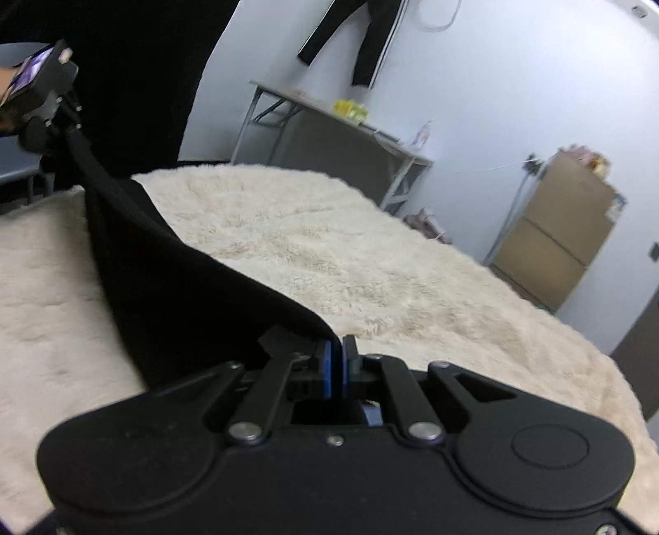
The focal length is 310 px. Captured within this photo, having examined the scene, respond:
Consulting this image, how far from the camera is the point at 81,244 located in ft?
0.883

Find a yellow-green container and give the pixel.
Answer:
(350, 109)

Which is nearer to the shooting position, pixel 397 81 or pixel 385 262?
pixel 385 262

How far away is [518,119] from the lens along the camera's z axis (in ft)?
4.021

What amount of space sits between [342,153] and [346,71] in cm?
51.9

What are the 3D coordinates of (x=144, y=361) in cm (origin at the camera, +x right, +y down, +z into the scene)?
(-13.7, 6.6, 17.9)

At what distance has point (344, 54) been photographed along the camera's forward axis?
4.932 ft

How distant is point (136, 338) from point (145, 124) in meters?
1.634

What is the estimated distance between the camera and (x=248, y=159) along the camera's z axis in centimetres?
195.7

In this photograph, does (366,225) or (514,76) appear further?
(514,76)

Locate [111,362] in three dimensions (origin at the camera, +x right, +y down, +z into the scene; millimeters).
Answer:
(-190, 78, 196)

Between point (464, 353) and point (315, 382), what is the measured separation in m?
0.395

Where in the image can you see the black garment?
(173, 283)

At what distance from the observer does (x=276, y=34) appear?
1581 millimetres

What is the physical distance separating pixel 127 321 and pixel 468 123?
1631 millimetres

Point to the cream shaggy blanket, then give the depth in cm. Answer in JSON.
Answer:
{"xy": [312, 255], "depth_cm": 45.6}

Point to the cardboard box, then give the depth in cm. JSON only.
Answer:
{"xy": [552, 238], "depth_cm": 98.1}

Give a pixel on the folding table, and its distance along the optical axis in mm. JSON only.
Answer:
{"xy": [314, 103], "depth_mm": 1265}

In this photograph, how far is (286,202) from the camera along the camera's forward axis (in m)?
0.617

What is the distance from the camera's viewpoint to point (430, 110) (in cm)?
141.1

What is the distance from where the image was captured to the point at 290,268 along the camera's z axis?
0.417 meters

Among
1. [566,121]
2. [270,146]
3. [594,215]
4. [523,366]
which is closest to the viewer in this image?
[523,366]
